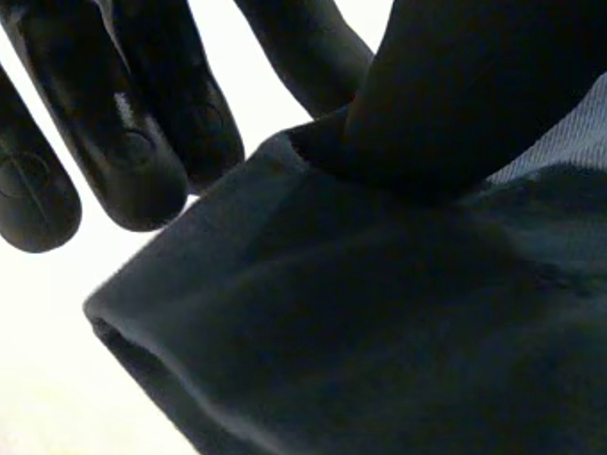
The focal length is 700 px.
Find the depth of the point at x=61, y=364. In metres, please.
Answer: 0.658 m
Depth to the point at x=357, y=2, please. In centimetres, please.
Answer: 96.5 cm
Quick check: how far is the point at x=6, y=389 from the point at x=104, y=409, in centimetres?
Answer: 9.7 cm
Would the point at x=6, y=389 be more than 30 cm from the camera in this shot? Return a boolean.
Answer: true
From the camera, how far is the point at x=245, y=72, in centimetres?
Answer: 87.3 cm
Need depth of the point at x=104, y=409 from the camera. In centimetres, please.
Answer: 64.2 cm
